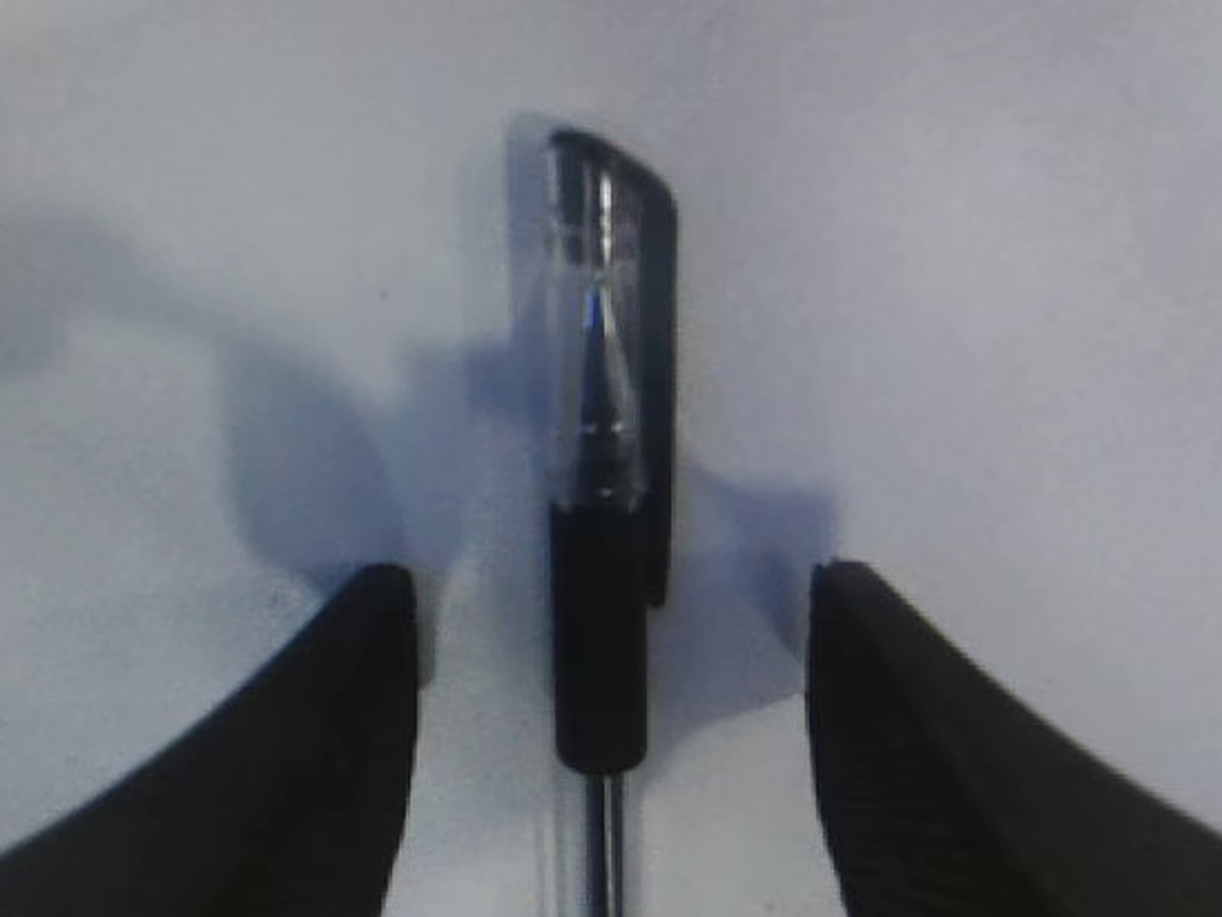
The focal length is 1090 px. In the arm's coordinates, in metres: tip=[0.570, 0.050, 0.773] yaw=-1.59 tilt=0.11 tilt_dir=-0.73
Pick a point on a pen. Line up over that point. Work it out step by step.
Pen: at (609, 210)
Where the gripper would land: (614, 643)
Error right in the image ≈ -0.002 m
Error up in the image ≈ 0.050 m
Image right, in the arm's axes = (cos(yaw), sin(yaw)) = (cos(-1.59), sin(-1.59)) = (-0.019, -1.000)
Image up, in the arm's axes = (-sin(yaw), cos(yaw)) = (1.000, -0.019)
Move = error right · image right + error up · image up = -0.002 · (-0.019, -1.000) + 0.050 · (1.000, -0.019) = (0.050, 0.001) m
New position = tip + move = (0.570, 0.050) + (0.050, 0.001) = (0.620, 0.051) m
Length of the move = √(0.050² + 0.001²) = 0.050 m
Lined up before moving (within 0.02 m)? 0.050 ≥ 0.02, so no
